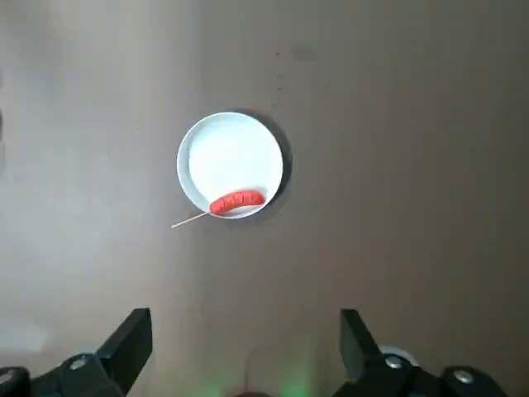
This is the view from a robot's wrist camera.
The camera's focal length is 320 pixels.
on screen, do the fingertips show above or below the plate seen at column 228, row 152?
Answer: Below.
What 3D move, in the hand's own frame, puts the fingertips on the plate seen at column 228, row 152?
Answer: 5.9 centimeters left, 9.0 centimeters up and 42.5 centimeters forward.
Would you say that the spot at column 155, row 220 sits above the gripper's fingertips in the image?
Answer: Yes.
